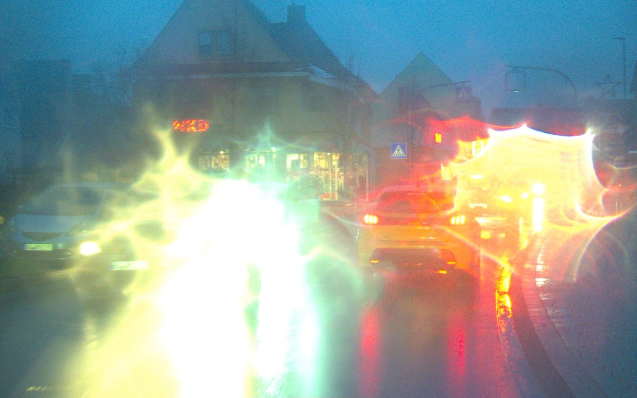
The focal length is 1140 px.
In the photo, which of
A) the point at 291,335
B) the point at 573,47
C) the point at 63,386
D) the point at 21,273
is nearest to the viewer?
the point at 63,386

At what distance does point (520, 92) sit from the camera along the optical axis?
1795 inches

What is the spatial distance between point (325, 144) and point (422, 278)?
147 ft

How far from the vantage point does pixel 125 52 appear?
4065 cm

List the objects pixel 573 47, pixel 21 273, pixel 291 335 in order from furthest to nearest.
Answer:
pixel 573 47 > pixel 21 273 > pixel 291 335

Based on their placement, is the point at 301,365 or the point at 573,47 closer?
the point at 301,365

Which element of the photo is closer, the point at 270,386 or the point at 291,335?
the point at 270,386

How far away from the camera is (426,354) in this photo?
15667mm

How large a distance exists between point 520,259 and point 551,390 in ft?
60.6

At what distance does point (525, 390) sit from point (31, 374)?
3.89m

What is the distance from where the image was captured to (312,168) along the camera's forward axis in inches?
2352

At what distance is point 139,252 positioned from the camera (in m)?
15.1

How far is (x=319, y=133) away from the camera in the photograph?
60.4 metres

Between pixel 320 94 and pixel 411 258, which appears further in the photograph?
pixel 320 94

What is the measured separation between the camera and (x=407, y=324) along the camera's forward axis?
15664mm

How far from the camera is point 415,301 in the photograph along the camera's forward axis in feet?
51.3

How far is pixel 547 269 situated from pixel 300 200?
1495cm

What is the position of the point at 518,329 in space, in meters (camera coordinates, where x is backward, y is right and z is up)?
(-11.68, 2.07, -1.37)

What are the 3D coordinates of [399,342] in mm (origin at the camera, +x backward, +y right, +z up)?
(-15686, 1155, -2028)

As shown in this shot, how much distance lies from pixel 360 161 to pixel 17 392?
45.9 meters

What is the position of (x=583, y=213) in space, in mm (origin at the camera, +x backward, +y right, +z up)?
(-45187, 10629, -731)

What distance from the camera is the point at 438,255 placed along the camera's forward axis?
15572mm

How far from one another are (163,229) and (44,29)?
4.26 metres
